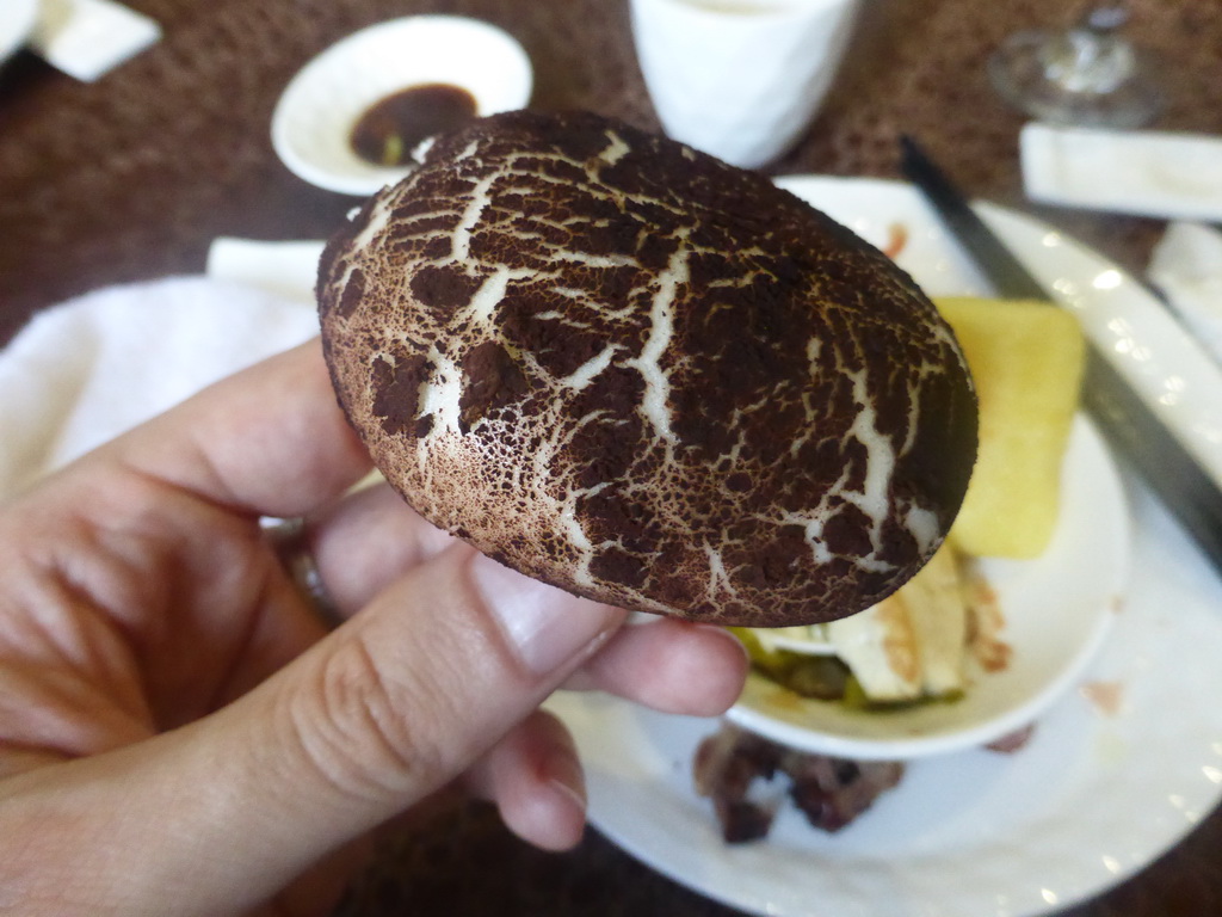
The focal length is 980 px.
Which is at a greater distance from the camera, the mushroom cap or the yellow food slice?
the yellow food slice
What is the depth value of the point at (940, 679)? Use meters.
0.174m
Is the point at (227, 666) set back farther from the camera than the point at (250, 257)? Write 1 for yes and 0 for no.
0
